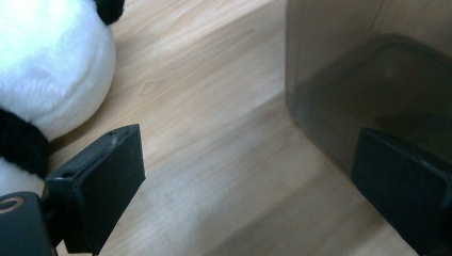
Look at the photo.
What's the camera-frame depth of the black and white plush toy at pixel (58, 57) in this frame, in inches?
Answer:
Approx. 4.7 in.
